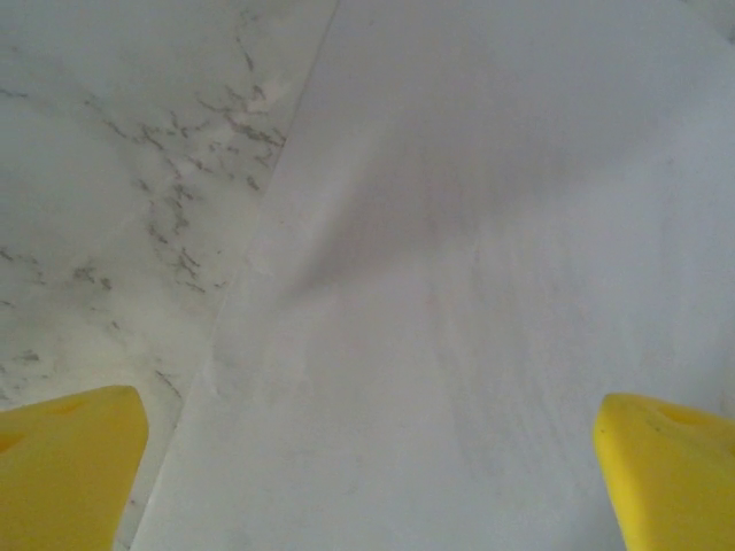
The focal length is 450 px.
Give the depth of the white file at (x=482, y=264) relative to the camera. Answer in centimetres. Round it.
The camera depth at the white file at (x=482, y=264) is 15 cm.
If you measured from the camera, would pixel (x=123, y=313) or pixel (x=397, y=299) be closer?
Comparing pixel (x=123, y=313) and pixel (x=397, y=299), the smaller distance from the camera belongs to pixel (x=123, y=313).
Along the viewing direction, how far away is pixel (x=256, y=153)? Answer in centimetres. Round it.
The z-distance from the camera to pixel (x=256, y=153) is 12 cm.
Distance of pixel (x=168, y=245) from the lens? Answer in centimetres. Round it.
Pixel (x=168, y=245) sits 11 cm from the camera.
Which is the more distant of pixel (x=194, y=145) and pixel (x=474, y=521)?
Of pixel (x=194, y=145) and pixel (x=474, y=521), the more remote from the camera is pixel (x=474, y=521).
Not the pixel distance, the real one: how far is pixel (x=168, y=245) from the white file at (x=482, y=264)? Answer in centimetres. Round it.
The direct distance between pixel (x=168, y=245) and the white file at (x=482, y=264) works out to 9 cm.
How far from the camera would you say pixel (x=273, y=316) is? Answer in centimetres. Round it.
The camera is separated from pixel (x=273, y=316) by 12 cm.
Using depth, how far is pixel (x=194, y=145) from pixel (x=474, y=521)? Answer in centimetres. Round it.
The segment joining pixel (x=194, y=145) and pixel (x=474, y=521) has a length of 14 cm.
